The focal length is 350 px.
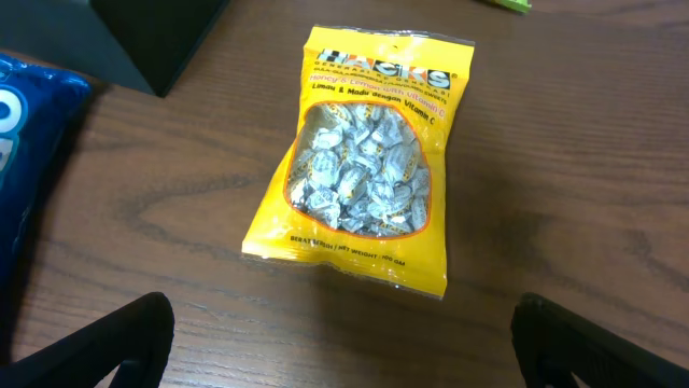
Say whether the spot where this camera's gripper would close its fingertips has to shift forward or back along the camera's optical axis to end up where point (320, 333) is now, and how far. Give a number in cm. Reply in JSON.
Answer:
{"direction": "forward", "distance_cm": 9.3}

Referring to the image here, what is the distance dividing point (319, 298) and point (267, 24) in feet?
0.676

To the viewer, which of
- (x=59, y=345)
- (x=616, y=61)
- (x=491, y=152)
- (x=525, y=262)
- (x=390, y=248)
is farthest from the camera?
(x=616, y=61)

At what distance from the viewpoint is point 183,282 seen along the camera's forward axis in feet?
0.637

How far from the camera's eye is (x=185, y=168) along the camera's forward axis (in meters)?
0.220

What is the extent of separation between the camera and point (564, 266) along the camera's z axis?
0.672 feet

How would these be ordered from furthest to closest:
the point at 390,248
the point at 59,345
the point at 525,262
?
1. the point at 525,262
2. the point at 390,248
3. the point at 59,345

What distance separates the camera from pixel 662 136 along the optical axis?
0.240 meters

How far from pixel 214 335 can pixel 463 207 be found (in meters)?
0.161

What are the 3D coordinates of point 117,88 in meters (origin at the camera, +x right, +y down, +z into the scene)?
(-0.155, -0.072, 0.241)

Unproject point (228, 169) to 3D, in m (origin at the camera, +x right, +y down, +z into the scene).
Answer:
(-0.071, -0.014, 0.221)

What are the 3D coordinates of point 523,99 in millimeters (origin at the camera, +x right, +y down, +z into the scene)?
(130, -66, 248)

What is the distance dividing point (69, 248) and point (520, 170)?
0.916ft

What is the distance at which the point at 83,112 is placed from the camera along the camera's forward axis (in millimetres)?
233

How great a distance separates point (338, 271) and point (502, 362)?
0.100m

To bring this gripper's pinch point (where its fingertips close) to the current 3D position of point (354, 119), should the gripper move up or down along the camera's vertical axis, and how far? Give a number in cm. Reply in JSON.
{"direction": "up", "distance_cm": 7.6}

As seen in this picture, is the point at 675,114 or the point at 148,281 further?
the point at 675,114

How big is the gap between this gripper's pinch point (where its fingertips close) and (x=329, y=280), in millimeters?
104

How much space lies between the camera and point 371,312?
192 mm

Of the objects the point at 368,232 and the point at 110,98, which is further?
the point at 110,98

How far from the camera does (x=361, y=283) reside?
0.198m

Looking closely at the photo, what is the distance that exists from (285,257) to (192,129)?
0.367 feet

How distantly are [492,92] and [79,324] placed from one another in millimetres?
294

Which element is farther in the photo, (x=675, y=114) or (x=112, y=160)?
(x=675, y=114)

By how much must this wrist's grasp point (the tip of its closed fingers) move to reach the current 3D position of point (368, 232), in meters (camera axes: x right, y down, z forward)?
(0.015, -0.014, 0.089)

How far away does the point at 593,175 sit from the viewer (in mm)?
227

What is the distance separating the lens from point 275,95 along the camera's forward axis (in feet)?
0.796
